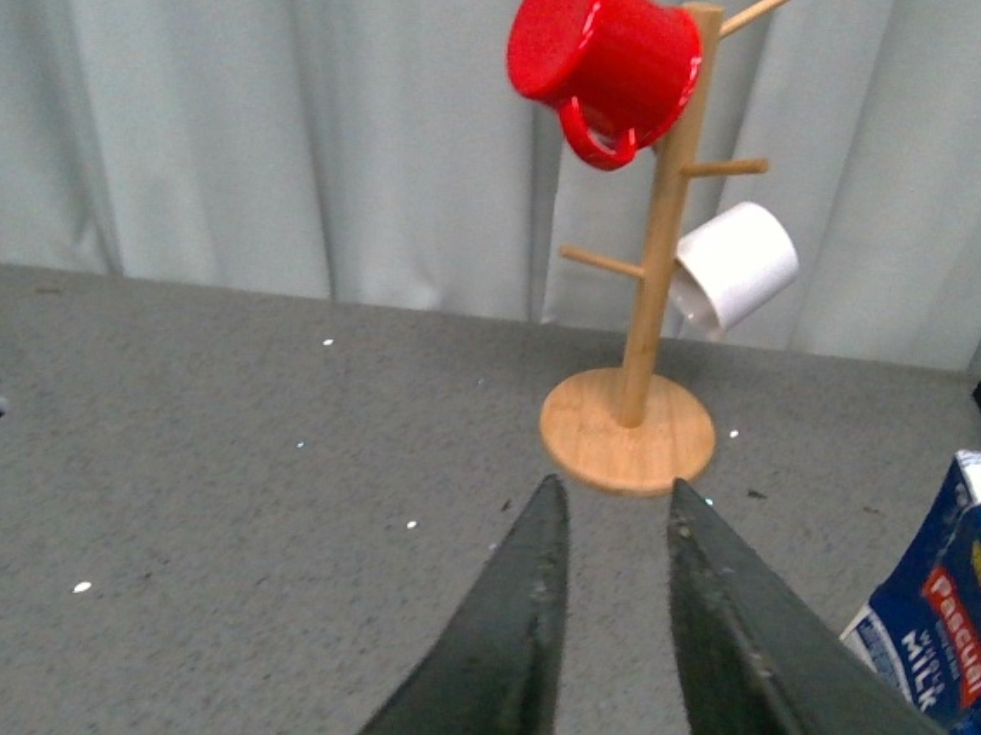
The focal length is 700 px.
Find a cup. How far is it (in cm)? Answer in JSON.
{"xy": [737, 259], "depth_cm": 42.8}
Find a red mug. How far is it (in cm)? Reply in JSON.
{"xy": [598, 51], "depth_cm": 30.7}
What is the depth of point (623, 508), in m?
0.465
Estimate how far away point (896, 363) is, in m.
0.632
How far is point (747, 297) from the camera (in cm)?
43.6
